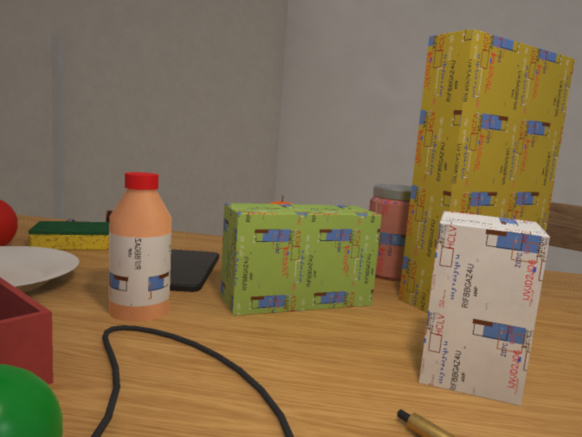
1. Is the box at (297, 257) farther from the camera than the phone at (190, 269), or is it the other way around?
The phone
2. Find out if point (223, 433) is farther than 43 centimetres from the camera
No
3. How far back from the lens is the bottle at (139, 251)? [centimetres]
About 43.5 centimetres
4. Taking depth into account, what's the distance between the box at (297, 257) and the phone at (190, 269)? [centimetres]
About 17.0 centimetres
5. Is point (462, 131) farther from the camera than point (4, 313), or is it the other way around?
Point (462, 131)
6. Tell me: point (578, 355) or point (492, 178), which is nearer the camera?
Point (578, 355)
